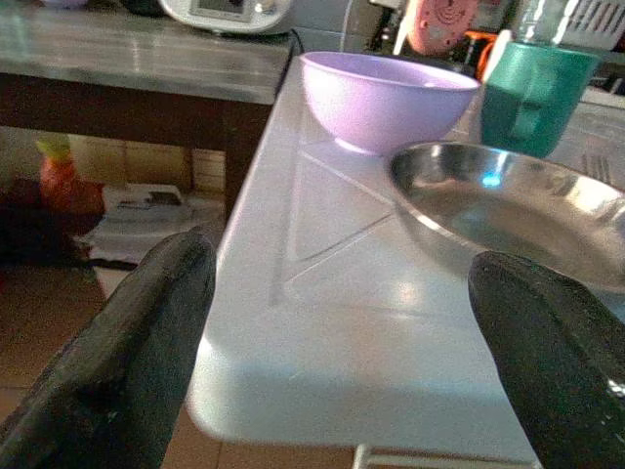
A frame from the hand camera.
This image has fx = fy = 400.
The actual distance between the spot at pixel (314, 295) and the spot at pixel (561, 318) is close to 11.0 centimeters.
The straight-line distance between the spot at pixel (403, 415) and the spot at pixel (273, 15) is 80.1 centimeters.
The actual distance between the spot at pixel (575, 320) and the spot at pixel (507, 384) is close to 2.3 centimeters.
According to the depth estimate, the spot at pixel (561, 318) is 6.8 centimeters from the camera.
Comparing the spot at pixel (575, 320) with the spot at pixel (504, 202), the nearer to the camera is the spot at pixel (575, 320).
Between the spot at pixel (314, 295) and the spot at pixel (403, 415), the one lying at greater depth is the spot at pixel (314, 295).
